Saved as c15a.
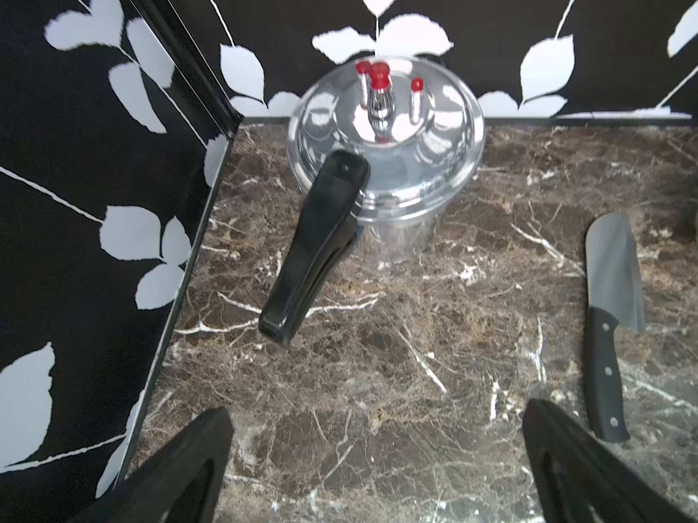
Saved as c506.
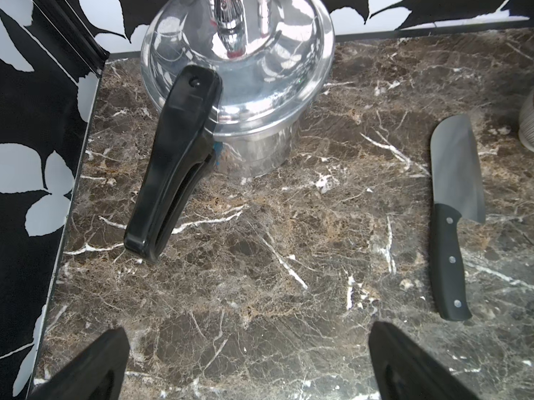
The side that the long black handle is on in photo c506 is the left.
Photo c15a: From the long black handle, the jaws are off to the left as seen in the photo.
